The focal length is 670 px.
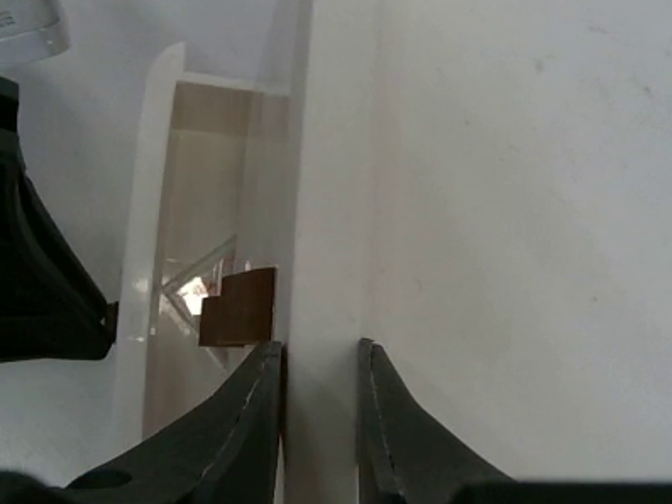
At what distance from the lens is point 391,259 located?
0.155 m

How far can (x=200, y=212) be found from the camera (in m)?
0.379

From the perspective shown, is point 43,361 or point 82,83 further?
point 82,83

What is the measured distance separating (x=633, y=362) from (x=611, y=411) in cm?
1.4

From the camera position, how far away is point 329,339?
0.137 metres

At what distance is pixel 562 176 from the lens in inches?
6.58

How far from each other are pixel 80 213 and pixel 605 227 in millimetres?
290

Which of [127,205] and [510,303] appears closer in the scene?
[510,303]

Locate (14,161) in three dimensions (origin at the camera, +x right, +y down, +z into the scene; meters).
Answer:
(-0.118, -0.033, 0.247)

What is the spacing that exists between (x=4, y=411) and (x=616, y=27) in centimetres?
33.2

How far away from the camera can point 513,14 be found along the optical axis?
0.174 meters

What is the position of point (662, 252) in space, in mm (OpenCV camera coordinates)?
(85, 0, 169)

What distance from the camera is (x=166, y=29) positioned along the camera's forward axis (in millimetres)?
394

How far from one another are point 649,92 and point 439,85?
5.8 centimetres

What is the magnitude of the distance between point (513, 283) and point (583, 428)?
40 millimetres

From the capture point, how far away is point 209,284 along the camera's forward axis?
373mm

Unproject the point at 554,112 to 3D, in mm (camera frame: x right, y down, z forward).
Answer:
(56, -36, 170)

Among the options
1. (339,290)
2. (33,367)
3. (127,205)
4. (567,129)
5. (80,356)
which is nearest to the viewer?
(339,290)

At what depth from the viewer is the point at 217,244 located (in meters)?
0.377

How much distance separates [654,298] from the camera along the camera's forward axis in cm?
16.7

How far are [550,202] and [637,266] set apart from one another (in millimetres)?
28

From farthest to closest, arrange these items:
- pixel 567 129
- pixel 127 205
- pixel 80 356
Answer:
pixel 127 205 → pixel 80 356 → pixel 567 129

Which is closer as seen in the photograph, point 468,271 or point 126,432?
point 468,271
